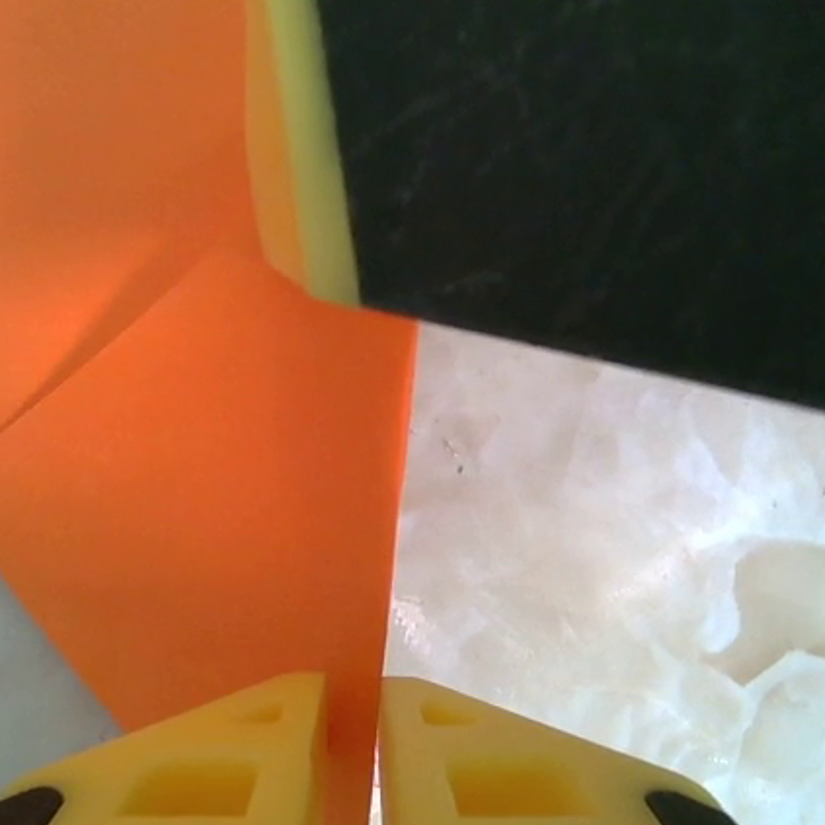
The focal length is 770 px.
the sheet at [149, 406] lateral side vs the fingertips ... left
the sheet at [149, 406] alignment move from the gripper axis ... left by 1.2 in, up by 1.0 in
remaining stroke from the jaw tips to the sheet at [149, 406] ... 1.3 in
